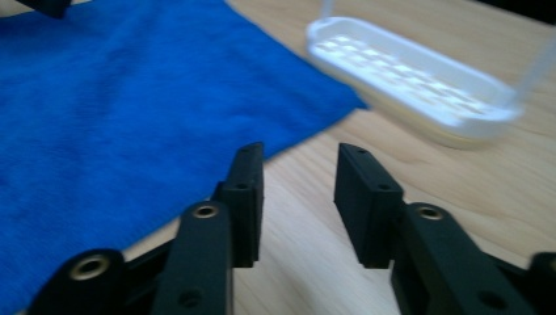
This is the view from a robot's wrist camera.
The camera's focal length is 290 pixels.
[request] Camera-to-spot at (x=370, y=230) range?
A. 7.7 centimeters B. 12.7 centimeters C. 4.7 centimeters
[reply] A
[request] What's the range from the camera to the spot at (x=304, y=259)?
A. 14.0 centimeters B. 29.3 centimeters
[reply] A
[request] Guess how far the spot at (x=139, y=74) is from the lens.
A. 23.4 centimeters B. 10.9 centimeters
[reply] A
[request] What is the range offset of the spot at (x=251, y=68) behind the spot at (x=266, y=290)?
A. 2.8 centimeters B. 4.5 centimeters C. 7.1 centimeters D. 11.4 centimeters
[reply] D
[request] So how far away from us is the spot at (x=147, y=263) in this picture?
A. 3.5 centimeters B. 6.1 centimeters
[reply] B
[request] So how far away from us is the spot at (x=214, y=154) in this picture?
A. 9.6 centimeters B. 18.0 centimeters C. 5.1 centimeters
[reply] B
[request] I'm wondering how far the spot at (x=304, y=259) is from the spot at (x=139, y=74).
A. 12.2 centimeters B. 19.8 centimeters
[reply] B
[request] need distance the spot at (x=266, y=290) to the spot at (x=147, y=263)
A. 3.7 centimeters B. 12.0 centimeters C. 8.1 centimeters D. 5.5 centimeters
[reply] C
